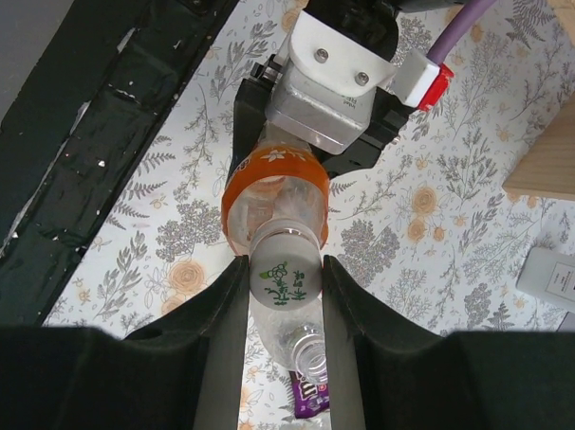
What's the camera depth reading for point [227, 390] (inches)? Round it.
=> 3
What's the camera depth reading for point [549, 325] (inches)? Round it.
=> 24
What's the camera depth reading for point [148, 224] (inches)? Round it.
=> 16
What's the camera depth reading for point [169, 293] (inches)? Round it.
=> 17
